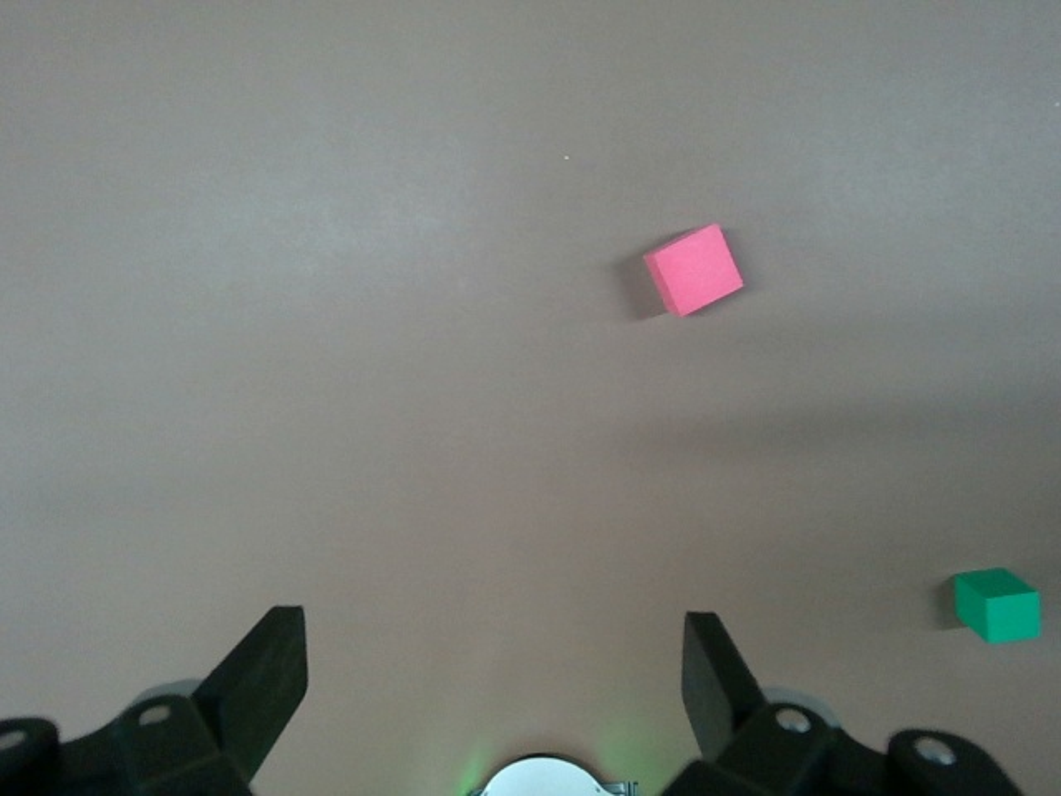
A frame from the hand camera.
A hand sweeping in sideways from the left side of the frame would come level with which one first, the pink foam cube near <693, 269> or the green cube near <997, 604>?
The pink foam cube
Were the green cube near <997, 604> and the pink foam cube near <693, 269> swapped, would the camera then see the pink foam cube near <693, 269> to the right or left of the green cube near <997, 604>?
Right
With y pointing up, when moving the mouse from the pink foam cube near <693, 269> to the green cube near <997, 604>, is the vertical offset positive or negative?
Negative
